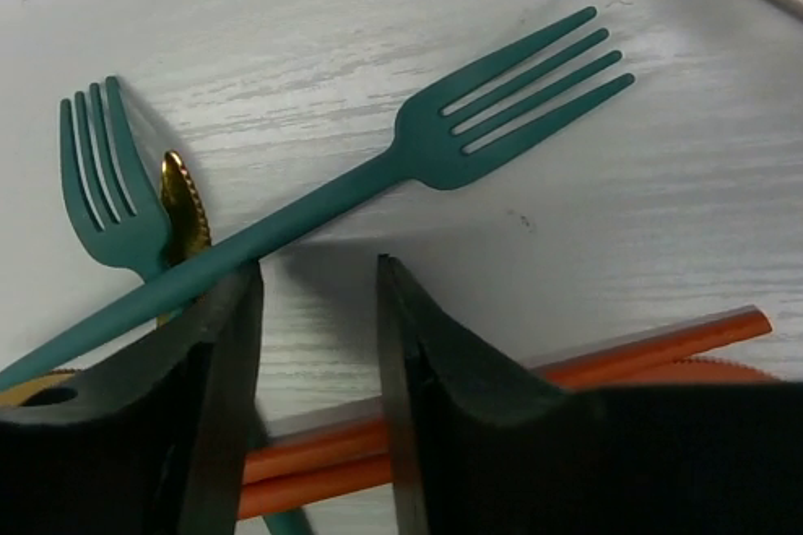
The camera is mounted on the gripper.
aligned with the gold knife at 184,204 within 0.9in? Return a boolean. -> False
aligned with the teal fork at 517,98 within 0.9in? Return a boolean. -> False
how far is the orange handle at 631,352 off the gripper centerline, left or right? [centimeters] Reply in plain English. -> The side-to-side move that centers the gripper on the orange handle at 631,352 is 6.7cm to the right.
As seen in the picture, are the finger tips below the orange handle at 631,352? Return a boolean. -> False.
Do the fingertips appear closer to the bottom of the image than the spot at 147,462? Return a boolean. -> False.
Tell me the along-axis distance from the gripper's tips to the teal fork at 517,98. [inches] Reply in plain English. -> Ignoring sideways offset, the teal fork at 517,98 is ahead of the fingertips along the approach axis by 0.9in.
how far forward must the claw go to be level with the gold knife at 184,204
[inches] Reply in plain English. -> Moving straight along its axis, the tool tip reaches the level of the gold knife at 184,204 after 0.8in.
